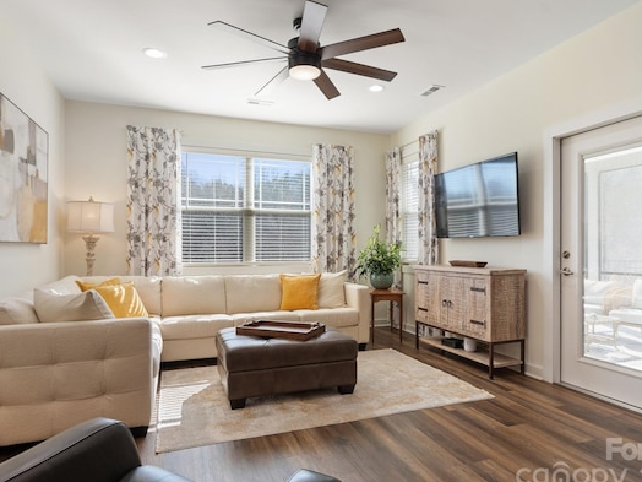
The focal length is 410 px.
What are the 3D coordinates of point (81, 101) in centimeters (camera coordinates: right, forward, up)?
(-271, 482, 158)

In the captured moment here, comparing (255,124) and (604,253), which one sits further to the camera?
(255,124)

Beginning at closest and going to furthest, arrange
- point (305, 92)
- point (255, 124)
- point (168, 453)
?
point (168, 453) → point (305, 92) → point (255, 124)

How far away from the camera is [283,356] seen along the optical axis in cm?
295

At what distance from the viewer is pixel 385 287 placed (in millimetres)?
5046

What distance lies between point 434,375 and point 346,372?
94 cm

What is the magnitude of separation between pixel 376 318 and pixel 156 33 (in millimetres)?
4389

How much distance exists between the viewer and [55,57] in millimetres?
3725

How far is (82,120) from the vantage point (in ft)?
15.8

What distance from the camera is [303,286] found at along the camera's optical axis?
4.72 metres

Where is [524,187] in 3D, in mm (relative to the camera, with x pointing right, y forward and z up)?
(1897, 3718, 498)

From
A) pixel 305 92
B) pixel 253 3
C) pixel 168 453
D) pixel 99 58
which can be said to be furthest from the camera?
pixel 305 92

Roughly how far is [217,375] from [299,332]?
112 cm

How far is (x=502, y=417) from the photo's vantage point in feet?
8.68

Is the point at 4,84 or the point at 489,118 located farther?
the point at 489,118

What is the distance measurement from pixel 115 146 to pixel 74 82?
82cm

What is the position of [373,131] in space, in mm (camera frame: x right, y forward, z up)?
(767, 5957, 1584)

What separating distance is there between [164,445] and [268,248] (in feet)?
11.1

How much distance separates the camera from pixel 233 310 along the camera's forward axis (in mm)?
4594

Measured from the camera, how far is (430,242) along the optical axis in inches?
194

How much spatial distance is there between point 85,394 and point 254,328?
1.19m

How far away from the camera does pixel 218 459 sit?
2219mm
